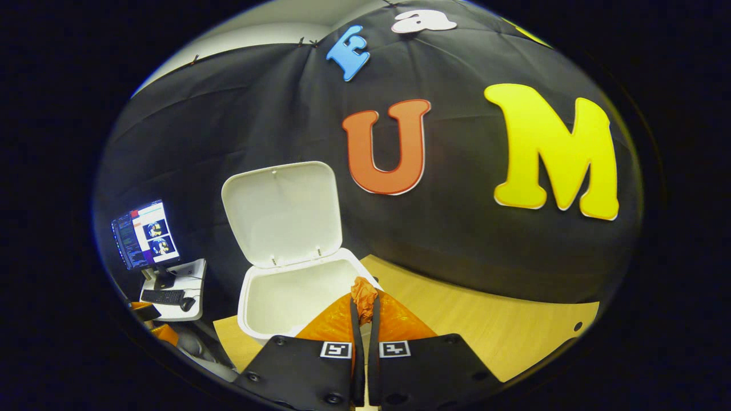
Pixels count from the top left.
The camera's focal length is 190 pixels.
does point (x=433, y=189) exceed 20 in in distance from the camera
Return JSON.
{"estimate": false}
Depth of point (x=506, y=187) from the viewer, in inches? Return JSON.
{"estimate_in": 11.3}
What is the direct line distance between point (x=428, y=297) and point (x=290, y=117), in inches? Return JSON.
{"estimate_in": 36.8}
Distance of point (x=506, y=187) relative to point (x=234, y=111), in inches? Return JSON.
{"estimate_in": 44.0}
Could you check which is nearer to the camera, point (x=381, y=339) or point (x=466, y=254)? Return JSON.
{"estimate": "point (x=381, y=339)"}
